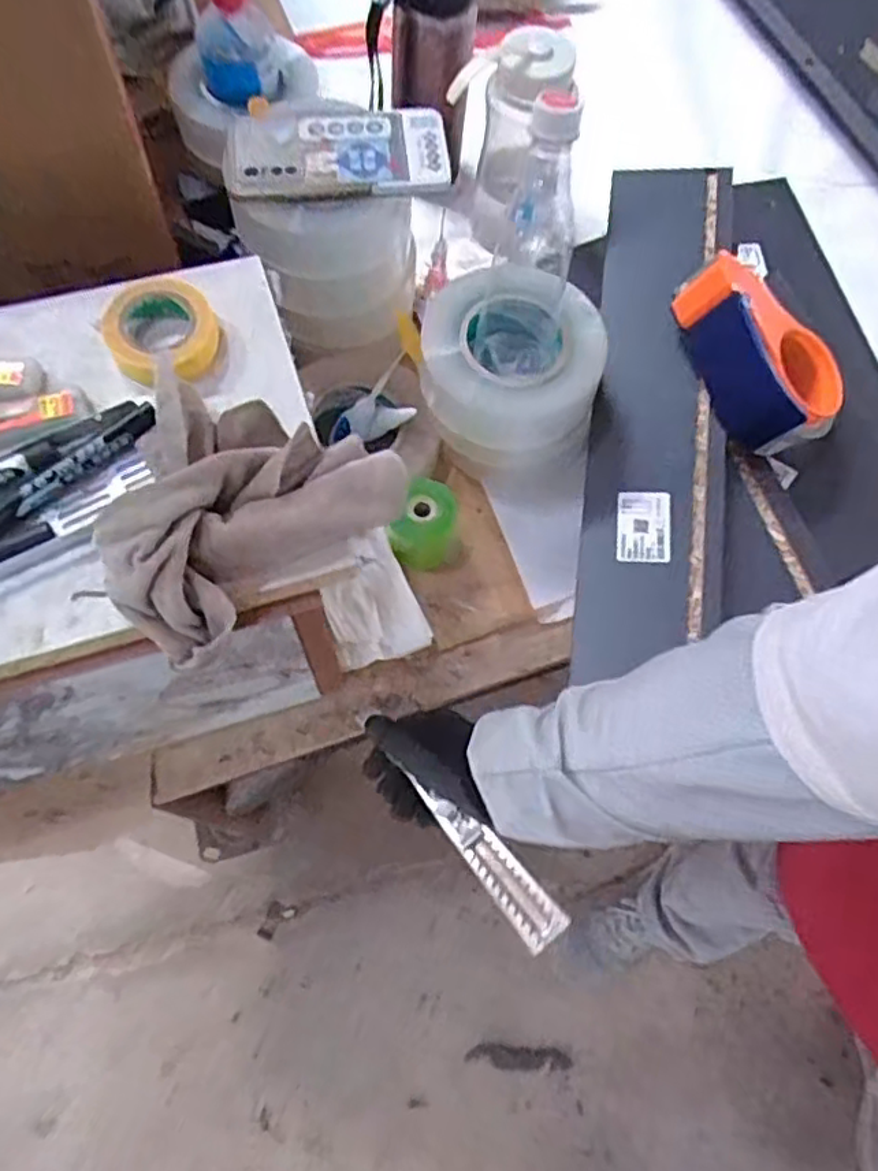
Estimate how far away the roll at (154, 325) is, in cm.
44.9
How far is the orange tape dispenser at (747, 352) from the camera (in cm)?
63.2
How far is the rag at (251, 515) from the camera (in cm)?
40.1
